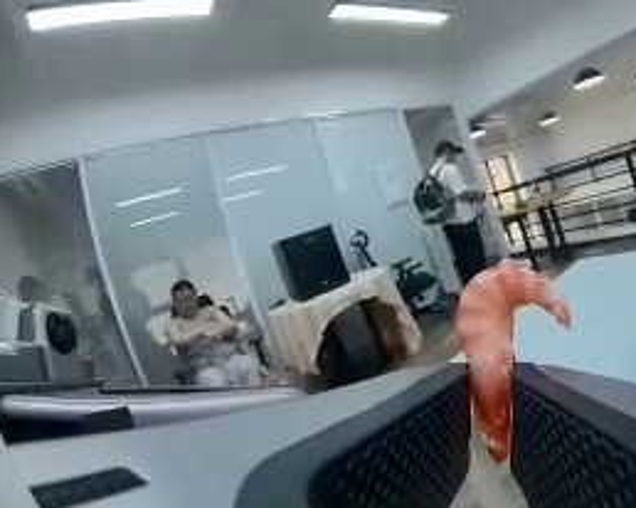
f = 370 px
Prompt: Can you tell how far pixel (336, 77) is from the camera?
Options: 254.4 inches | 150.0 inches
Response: 150.0 inches

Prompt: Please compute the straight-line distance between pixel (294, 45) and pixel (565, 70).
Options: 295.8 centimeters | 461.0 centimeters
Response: 295.8 centimeters

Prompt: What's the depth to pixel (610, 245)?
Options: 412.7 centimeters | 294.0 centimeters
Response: 294.0 centimeters

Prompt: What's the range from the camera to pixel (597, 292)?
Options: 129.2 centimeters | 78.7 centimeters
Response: 78.7 centimeters

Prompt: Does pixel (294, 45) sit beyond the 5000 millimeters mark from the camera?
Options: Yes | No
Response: No

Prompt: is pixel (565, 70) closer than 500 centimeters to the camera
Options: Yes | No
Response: Yes

